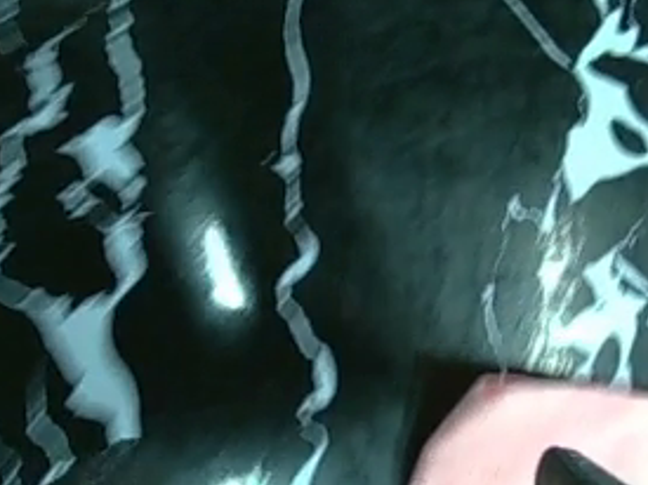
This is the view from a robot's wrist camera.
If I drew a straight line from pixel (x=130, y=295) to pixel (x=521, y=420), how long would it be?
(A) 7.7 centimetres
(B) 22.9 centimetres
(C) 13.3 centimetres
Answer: (A)
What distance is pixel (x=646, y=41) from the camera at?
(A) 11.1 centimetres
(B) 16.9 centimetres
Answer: (B)
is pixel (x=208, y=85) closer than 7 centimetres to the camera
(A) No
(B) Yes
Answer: (A)
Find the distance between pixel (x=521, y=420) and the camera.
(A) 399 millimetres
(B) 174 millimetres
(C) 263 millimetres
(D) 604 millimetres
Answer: (B)
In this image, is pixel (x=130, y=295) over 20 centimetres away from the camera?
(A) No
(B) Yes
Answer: (A)
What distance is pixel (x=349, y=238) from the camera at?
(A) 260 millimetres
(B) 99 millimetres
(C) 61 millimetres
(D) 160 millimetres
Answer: (D)
